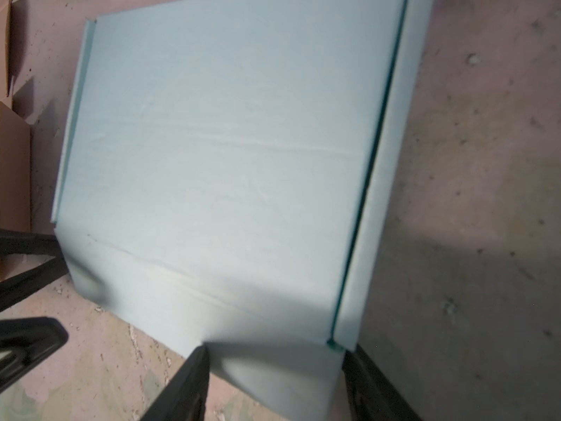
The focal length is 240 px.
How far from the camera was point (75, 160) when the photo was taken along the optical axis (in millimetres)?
115

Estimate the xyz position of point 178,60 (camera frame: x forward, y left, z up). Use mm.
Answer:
(94, 40, 55)

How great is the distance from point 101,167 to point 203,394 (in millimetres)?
100

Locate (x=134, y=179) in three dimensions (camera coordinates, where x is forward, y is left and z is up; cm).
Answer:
(9.8, 6.1, 1.2)

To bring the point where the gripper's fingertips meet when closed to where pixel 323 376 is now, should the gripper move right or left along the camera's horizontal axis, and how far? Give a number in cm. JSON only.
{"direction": "right", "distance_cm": 1.7}

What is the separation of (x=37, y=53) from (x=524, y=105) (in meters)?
0.360

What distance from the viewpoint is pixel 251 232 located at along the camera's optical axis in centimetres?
7.6

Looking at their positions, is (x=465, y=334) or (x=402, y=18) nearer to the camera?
(x=402, y=18)

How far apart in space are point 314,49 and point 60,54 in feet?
0.846

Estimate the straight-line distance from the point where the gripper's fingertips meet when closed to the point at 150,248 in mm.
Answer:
62

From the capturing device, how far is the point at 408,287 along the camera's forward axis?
0.315 feet

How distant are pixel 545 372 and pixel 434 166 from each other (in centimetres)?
7.4

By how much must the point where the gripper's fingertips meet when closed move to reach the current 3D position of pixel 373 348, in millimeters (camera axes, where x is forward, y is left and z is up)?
(6, -43, 0)

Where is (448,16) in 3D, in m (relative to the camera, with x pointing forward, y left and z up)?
(0.100, -0.067, 0.073)

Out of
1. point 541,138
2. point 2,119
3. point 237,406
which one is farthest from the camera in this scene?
point 2,119

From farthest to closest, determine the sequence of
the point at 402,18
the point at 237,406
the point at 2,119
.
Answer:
the point at 2,119
the point at 237,406
the point at 402,18

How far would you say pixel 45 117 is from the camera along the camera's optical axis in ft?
0.692

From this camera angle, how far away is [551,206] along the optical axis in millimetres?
83

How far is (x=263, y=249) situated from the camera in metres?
0.074

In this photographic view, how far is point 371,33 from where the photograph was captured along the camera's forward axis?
0.223ft

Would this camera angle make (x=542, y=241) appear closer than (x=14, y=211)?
Yes

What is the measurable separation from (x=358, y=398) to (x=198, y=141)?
0.099 m

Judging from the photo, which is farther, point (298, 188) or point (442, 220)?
point (442, 220)

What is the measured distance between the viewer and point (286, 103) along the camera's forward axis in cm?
7.5

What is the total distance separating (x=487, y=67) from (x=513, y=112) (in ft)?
0.062

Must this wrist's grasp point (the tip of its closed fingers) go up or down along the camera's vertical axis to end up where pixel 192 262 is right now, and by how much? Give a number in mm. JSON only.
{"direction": "up", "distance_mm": 36}

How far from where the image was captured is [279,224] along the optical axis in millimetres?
73
